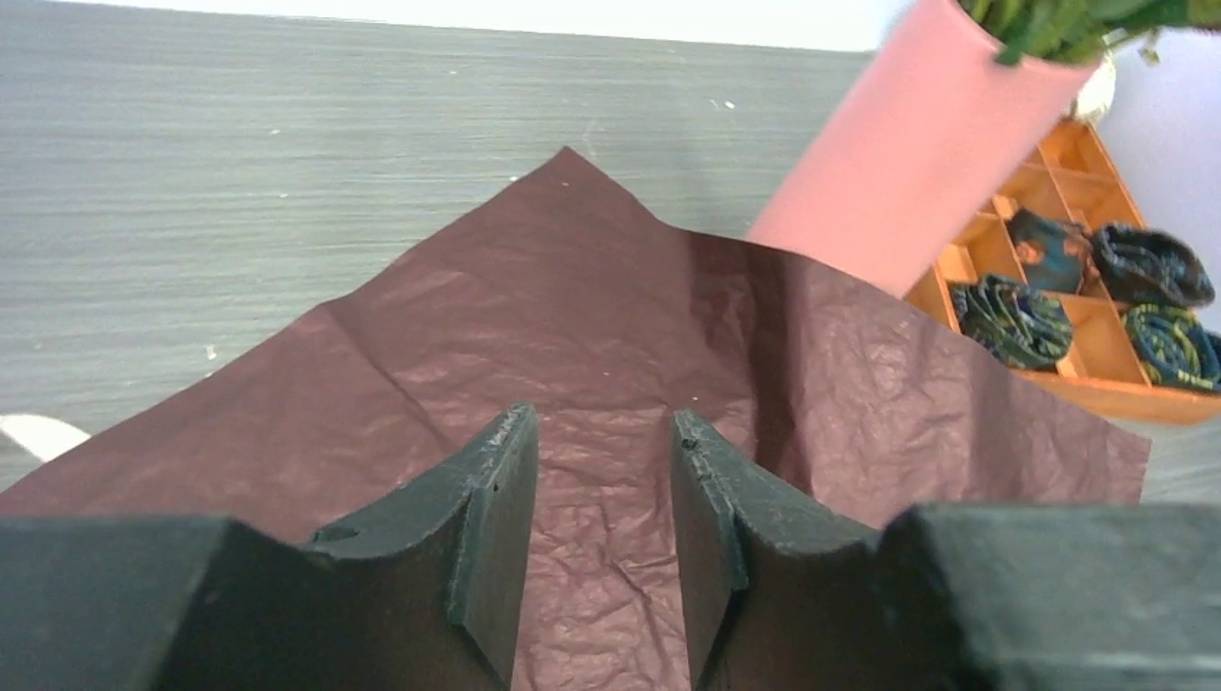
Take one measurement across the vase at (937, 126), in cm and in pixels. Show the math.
Physical size ≈ 14.3 cm
Edge pixels: (836, 266), (999, 43)
Apparent size = sqrt((999 - 836)^2 + (266 - 43)^2) = 276 px
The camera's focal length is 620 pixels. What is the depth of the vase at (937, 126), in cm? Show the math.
Depth = focal length * physical size / apparent size = 620 * 14.3 / 276 = 32.1 cm
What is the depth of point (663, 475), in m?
0.426
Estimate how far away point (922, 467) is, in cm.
36.7
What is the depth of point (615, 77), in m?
0.642
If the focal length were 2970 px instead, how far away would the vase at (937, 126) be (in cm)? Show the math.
Depth = focal length * physical size / apparent size = 2970 * 14.3 / 276 = 153.9 cm
